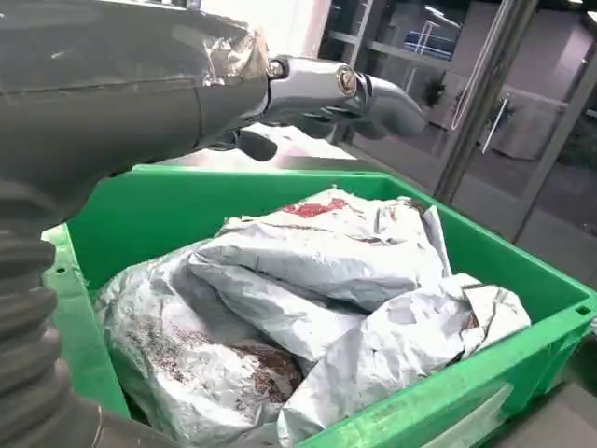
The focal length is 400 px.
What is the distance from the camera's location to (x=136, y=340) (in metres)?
0.227

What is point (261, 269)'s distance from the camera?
0.268m

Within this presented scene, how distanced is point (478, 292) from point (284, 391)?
129 mm

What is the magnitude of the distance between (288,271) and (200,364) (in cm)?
7.9

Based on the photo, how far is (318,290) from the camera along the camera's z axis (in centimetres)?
26.9

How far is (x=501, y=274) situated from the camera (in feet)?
1.161

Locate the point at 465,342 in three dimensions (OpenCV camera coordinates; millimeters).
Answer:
(85, 60, 198)

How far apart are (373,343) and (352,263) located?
69mm

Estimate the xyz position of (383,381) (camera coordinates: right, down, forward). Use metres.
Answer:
(0.041, 0.076, 0.189)

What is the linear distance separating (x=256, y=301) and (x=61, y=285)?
11.0 cm

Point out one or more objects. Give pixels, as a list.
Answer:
- green box [503, 358]

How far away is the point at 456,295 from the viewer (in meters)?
0.213

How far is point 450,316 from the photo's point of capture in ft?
0.678

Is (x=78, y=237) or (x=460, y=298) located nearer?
(x=460, y=298)

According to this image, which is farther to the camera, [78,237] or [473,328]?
[78,237]

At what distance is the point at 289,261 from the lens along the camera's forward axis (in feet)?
0.872

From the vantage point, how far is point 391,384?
18.8 cm
